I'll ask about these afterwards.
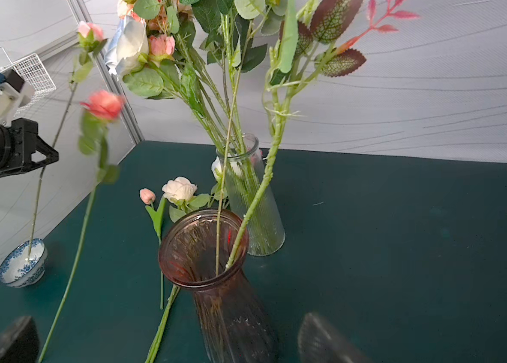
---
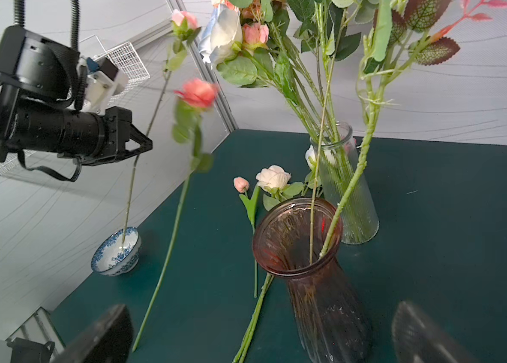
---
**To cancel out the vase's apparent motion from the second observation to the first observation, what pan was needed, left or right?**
left

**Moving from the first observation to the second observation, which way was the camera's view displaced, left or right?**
left

